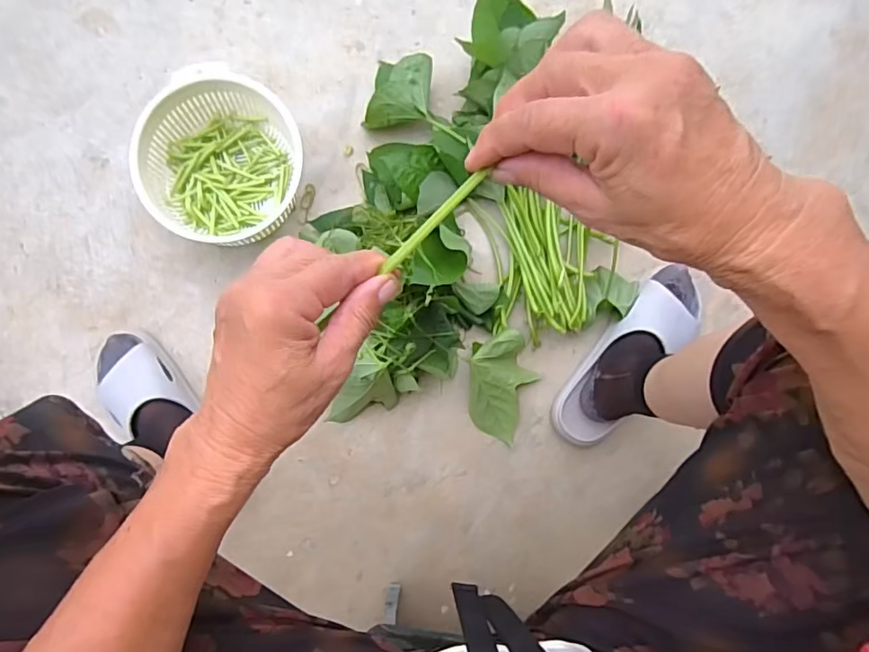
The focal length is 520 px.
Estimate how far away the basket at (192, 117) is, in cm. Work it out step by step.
Endpoints: (215, 62), (216, 246)
True size ≈ 24.5 cm
Apparent size = √((216 - 215)² + (246 - 62)²) = 184 px
Distance = focal length · true size / apparent size = 520 · 24.5 / 184 = 69.2 cm
